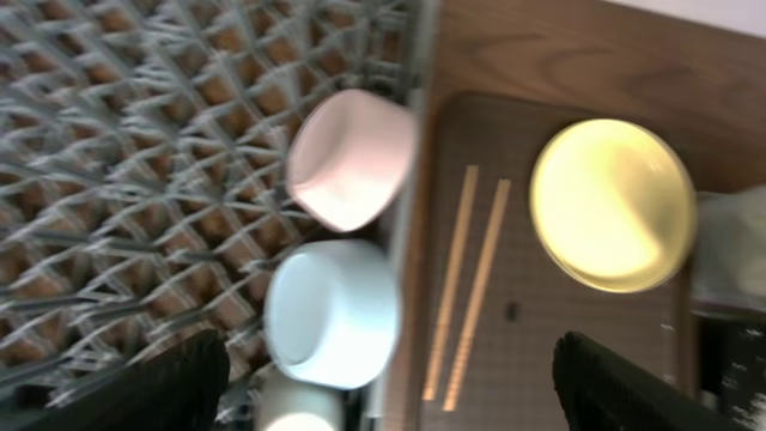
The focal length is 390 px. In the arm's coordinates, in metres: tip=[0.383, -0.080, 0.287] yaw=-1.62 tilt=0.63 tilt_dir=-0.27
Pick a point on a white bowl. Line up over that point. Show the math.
White bowl: pixel (333, 307)
Where the gripper would land: (344, 305)
Gap right in the image ≈ -0.008 m
Gap up in the image ≈ -0.001 m
Image right, in the arm's axes = (cos(yaw), sin(yaw)) = (cos(-1.62), sin(-1.62)) = (-0.049, -0.999)
Image up, in the arm's axes = (-sin(yaw), cos(yaw)) = (0.999, -0.049)
Move = gap right · image right + gap up · image up = -0.008 · (-0.049, -0.999) + (-0.001) · (0.999, -0.049) = (-0.001, 0.008) m
New position = tip + move = (0.383, -0.080) + (-0.001, 0.008) = (0.382, -0.072) m
Distance to move = √((-0.001)² + 0.008²) = 0.008 m
Lined up before moving (within 0.02 m)? 0.008 < 0.02, so yes
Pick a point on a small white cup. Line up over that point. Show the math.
Small white cup: pixel (352, 153)
Where the gripper would land: (344, 305)
Gap right in the image ≈ 0.003 m
Gap up in the image ≈ 0.104 m
Image right, in the arm's axes = (cos(yaw), sin(yaw)) = (cos(-1.62), sin(-1.62)) = (-0.049, -0.999)
Image up, in the arm's axes = (-sin(yaw), cos(yaw)) = (0.999, -0.049)
Move = gap right · image right + gap up · image up = 0.003 · (-0.049, -0.999) + 0.104 · (0.999, -0.049) = (0.104, -0.008) m
New position = tip + move = (0.383, -0.080) + (0.104, -0.008) = (0.487, -0.088) m
Distance to move = √(0.104² + (-0.008)²) = 0.104 m
Lined up before moving (within 0.02 m)? 0.104 ≥ 0.02, so no
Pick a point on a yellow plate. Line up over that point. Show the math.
Yellow plate: pixel (613, 207)
Where the gripper would land: (344, 305)
Gap right in the image ≈ 0.298 m
Gap up in the image ≈ 0.097 m
Image right, in the arm's axes = (cos(yaw), sin(yaw)) = (cos(-1.62), sin(-1.62)) = (-0.049, -0.999)
Image up, in the arm's axes = (-sin(yaw), cos(yaw)) = (0.999, -0.049)
Move = gap right · image right + gap up · image up = 0.298 · (-0.049, -0.999) + 0.097 · (0.999, -0.049) = (0.082, -0.302) m
New position = tip + move = (0.383, -0.080) + (0.082, -0.302) = (0.465, -0.382) m
Distance to move = √(0.082² + (-0.302)²) = 0.313 m
Lined up before moving (within 0.02 m)? 0.313 ≥ 0.02, so no
